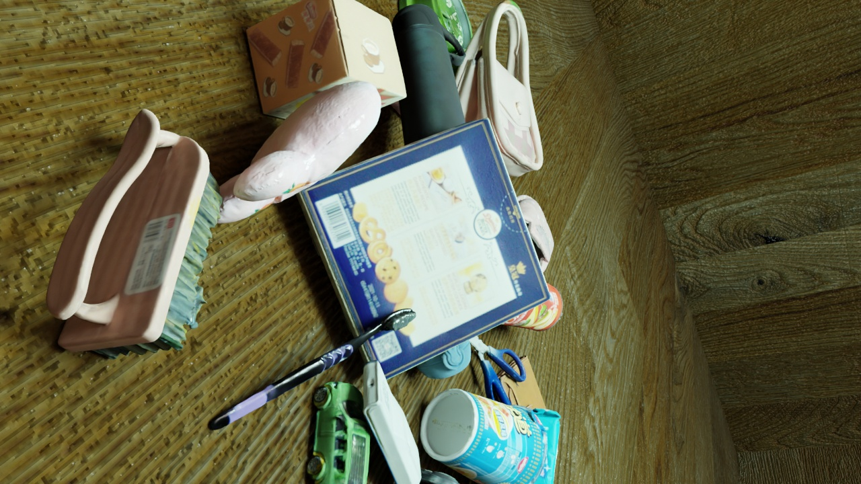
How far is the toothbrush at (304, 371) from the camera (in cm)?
46.1
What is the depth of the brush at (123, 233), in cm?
35.9
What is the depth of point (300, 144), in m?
0.44
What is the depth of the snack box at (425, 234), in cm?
55.3
